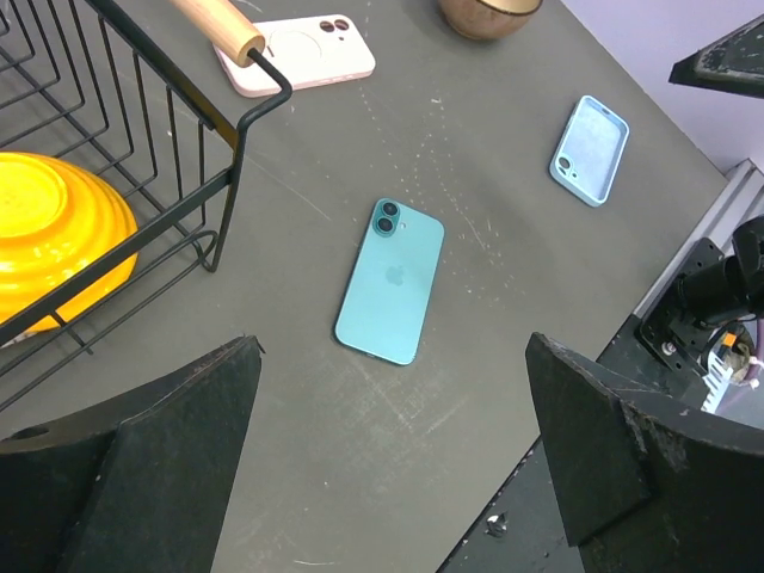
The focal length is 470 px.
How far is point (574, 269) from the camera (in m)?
0.490
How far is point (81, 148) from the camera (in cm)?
35.8
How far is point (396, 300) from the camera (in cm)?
40.0
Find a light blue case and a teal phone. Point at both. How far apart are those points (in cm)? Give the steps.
Light blue case: at (590, 149), depth ~ 56.3 cm
Teal phone: at (383, 310), depth ~ 39.3 cm
Difference across the image ~ 31.1 cm
Depth difference = 56.3 - 39.3 = 17.0 cm
Straight-line distance = sqrt(difference across the image**2 + depth difference**2) = sqrt(31.1**2 + 17.0**2) = 35.4 cm
